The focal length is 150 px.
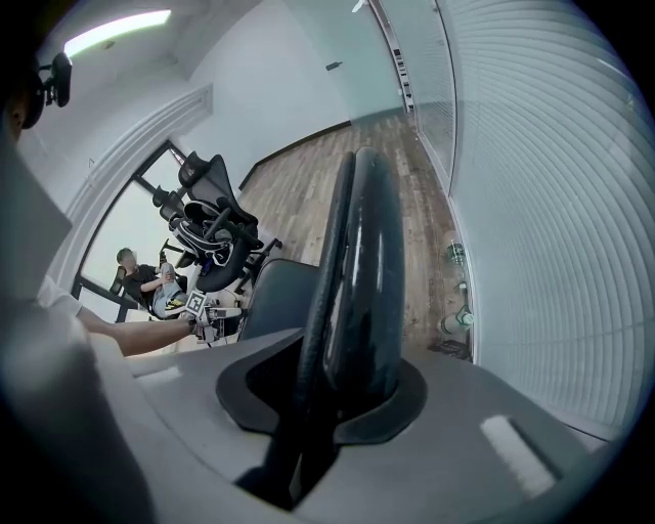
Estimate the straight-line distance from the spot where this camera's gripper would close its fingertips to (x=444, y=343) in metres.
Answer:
0.83

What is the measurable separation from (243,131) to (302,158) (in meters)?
1.48

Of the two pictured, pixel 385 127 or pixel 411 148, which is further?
pixel 385 127

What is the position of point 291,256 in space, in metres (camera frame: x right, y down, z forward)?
(-0.315, -0.017, 1.317)

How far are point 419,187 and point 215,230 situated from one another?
1392 mm

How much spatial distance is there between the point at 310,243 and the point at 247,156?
296.4 cm

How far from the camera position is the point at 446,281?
28.56 inches

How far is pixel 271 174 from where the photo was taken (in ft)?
7.88

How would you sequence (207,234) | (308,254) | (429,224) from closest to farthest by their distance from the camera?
(207,234), (429,224), (308,254)

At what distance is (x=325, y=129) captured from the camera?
2177mm

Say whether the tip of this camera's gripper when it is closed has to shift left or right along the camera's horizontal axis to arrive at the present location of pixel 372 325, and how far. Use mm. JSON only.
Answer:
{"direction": "right", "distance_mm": 24}

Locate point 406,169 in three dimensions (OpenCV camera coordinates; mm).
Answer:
(707, -793, 1173)

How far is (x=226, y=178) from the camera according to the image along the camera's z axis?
0.89m

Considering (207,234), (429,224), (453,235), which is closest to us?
(207,234)

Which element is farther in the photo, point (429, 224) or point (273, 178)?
point (273, 178)

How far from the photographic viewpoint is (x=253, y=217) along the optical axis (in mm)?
1058

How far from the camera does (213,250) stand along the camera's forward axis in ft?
2.72

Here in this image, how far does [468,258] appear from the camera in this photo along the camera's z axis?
657mm

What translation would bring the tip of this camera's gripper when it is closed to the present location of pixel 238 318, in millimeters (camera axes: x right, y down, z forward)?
(-276, 141, 329)

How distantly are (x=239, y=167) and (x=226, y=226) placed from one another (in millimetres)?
2822

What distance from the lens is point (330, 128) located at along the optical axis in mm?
2155

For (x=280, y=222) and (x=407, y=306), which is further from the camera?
(x=280, y=222)

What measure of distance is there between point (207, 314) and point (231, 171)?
3.26 meters

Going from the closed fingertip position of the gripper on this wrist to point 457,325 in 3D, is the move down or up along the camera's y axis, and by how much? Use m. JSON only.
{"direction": "down", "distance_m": 0.203}

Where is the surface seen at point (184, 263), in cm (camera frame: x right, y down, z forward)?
(-155.6, 5.8, 132.7)

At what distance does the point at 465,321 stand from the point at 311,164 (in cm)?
226.2

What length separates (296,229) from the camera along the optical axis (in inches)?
56.76
